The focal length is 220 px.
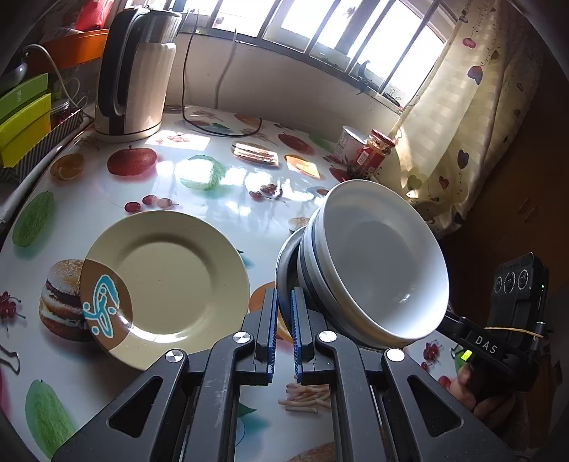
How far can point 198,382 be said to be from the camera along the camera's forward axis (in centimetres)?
6.1

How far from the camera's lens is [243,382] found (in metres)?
0.07

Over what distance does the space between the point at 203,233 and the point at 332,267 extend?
143 millimetres

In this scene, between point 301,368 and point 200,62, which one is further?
point 200,62

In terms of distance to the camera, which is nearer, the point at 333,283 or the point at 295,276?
the point at 333,283

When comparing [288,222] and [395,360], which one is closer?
[395,360]

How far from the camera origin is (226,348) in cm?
6.9

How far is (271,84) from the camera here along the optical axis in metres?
0.50

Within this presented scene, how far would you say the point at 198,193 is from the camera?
271mm

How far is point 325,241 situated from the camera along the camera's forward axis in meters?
0.10

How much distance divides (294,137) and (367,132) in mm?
298

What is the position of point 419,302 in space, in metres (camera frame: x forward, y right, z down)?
(0.133, 0.100, 0.047)

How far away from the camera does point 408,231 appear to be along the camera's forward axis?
15.6 cm

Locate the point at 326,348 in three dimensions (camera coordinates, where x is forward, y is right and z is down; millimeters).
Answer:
(72, 16, 40)

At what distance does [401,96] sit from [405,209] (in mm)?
721

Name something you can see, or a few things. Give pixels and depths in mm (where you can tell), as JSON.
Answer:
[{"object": "beige plate", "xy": [165, 284], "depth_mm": 162}, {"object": "metal plate", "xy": [284, 265], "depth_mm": 131}, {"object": "red-labelled jar", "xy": [376, 151], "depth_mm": 431}, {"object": "stacked bowls", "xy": [376, 263], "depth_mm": 157}, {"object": "kettle", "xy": [137, 67]}, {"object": "counter", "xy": [221, 198], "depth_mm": 281}]

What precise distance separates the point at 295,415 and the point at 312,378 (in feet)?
0.45

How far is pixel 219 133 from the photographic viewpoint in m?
0.40
